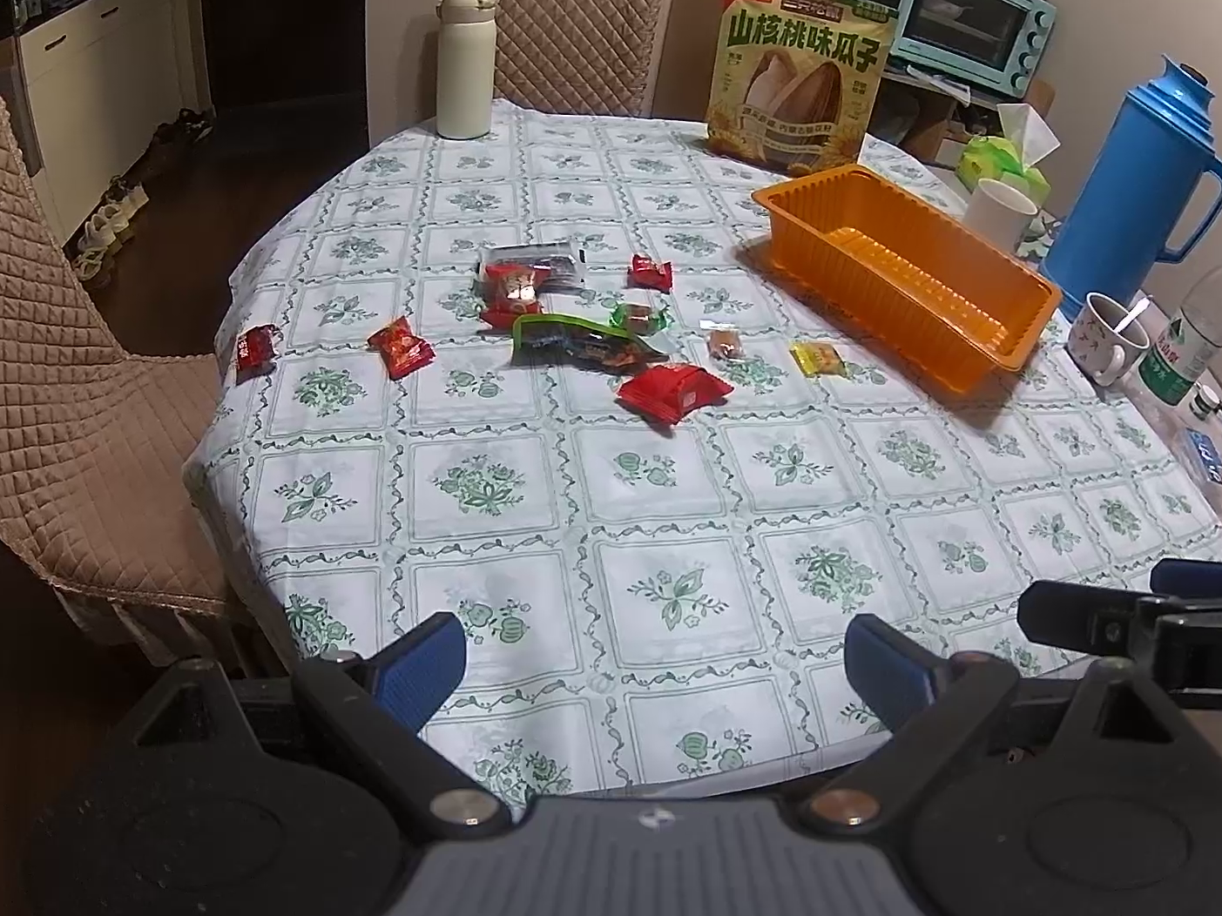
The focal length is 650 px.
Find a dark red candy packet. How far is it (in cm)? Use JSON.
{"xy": [665, 393], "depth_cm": 42.2}
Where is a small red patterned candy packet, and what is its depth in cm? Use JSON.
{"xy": [403, 350], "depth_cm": 42.3}
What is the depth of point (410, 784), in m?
0.06
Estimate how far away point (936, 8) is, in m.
1.14
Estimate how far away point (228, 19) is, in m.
2.01
